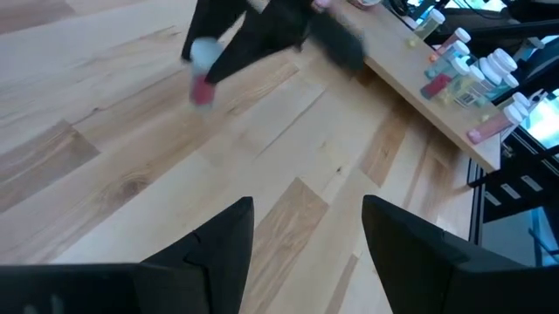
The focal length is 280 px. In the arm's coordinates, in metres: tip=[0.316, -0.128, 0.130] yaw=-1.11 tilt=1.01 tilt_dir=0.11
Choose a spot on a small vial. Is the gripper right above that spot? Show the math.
Small vial: at (507, 118)
Going straight down, the gripper lands at: (208, 273)
Offset right in the image ≈ 0.339 m
Offset up in the image ≈ 0.204 m
Image right, in the arm's axes = (cos(yaw), sin(yaw)) = (cos(-1.11), sin(-1.11)) = (0.445, -0.896)
Image up, in the arm's axes = (-sin(yaw), cos(yaw)) = (0.896, 0.445)
Move = offset right × image right + offset up × image up = 0.339 × (0.445, -0.896) + 0.204 × (0.896, 0.445) = (0.334, -0.213) m
New position = tip + move = (0.316, -0.128) + (0.334, -0.213) = (0.650, -0.341) m
Distance to move = √(0.334² + (-0.213)²) = 0.396 m
Lined up (within 0.02 m)? 0.396 ≥ 0.02, so no
